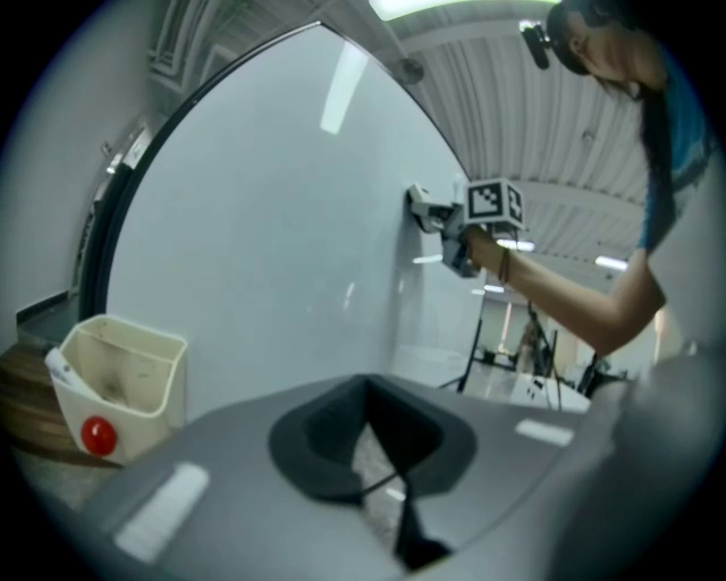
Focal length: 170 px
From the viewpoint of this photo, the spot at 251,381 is 20 centimetres away.
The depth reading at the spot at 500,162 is 135 centimetres.
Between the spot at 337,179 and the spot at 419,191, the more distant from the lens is the spot at 419,191.
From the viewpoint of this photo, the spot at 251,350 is 20 centimetres away.
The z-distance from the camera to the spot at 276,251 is 21 centimetres.
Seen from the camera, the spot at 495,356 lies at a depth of 450 centimetres.
